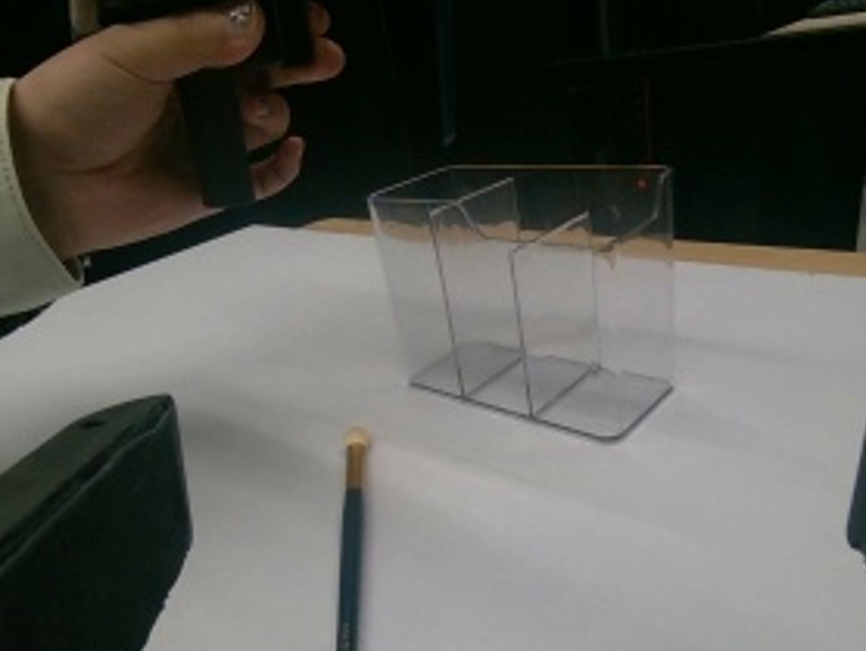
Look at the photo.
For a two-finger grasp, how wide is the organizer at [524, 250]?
Approximately 132 millimeters
